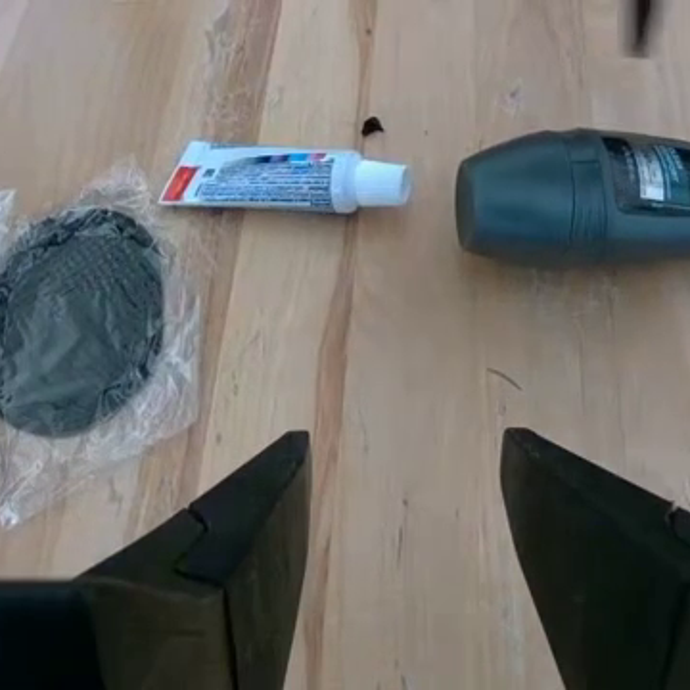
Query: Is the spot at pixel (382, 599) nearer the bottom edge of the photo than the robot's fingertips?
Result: Yep
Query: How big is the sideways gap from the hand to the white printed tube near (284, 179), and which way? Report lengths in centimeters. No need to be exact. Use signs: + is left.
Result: 4
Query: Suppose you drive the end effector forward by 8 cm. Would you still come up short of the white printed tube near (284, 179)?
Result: Yep
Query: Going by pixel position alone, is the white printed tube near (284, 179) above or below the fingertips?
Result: Above
